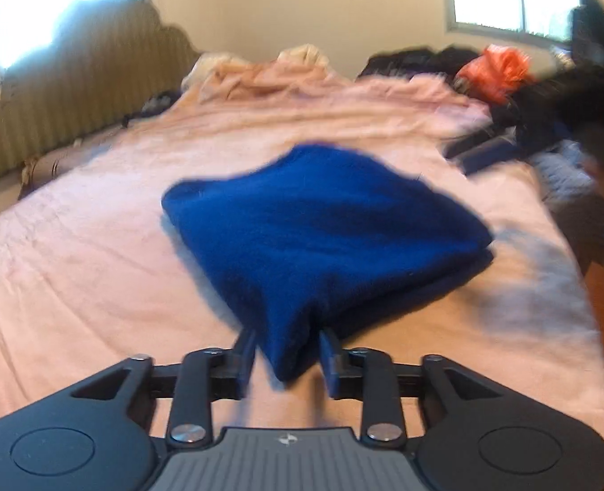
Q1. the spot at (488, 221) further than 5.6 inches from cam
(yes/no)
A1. Yes.

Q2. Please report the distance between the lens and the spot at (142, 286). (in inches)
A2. 9.7 inches.

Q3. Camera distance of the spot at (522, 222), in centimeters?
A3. 29.5 centimeters.

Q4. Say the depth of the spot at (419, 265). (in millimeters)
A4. 198 millimeters.

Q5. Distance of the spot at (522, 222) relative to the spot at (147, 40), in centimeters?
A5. 208.7 centimeters.

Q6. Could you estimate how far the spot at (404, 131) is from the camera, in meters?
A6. 0.575 meters.

